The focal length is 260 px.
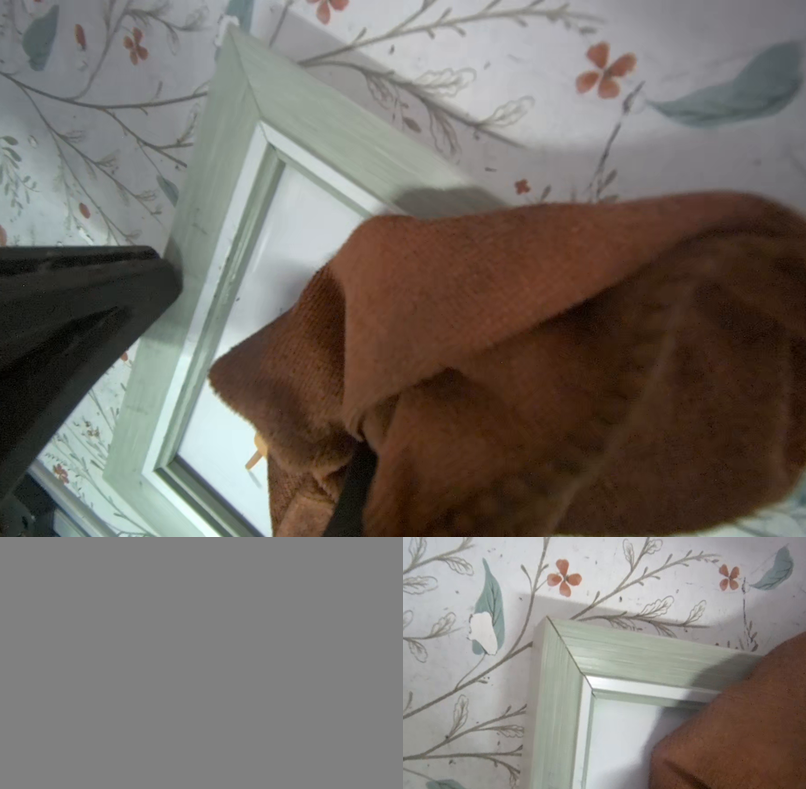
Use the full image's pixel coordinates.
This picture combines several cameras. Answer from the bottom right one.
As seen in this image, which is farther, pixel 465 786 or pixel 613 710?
pixel 613 710

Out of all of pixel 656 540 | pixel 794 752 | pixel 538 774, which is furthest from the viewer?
pixel 656 540

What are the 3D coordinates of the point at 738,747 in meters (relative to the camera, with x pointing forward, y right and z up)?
(0.110, 0.048, -0.030)

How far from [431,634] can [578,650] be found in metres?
0.056

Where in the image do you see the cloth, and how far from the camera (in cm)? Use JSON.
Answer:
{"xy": [780, 753], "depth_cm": 10.9}

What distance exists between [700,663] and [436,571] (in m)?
0.109

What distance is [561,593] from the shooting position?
11.3 centimetres

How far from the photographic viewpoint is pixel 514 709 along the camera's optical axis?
101 millimetres

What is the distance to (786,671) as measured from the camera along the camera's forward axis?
120 millimetres

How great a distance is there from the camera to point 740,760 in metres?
0.109

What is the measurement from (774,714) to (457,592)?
0.125 m

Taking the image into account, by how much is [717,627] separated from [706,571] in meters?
0.025

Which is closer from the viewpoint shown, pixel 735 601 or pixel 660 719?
pixel 660 719

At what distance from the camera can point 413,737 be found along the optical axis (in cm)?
8.4

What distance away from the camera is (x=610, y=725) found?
113mm

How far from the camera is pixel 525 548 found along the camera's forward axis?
0.108 metres

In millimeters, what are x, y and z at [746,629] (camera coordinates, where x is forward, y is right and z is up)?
(154, 66, 14)

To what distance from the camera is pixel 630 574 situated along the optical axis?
0.417ft
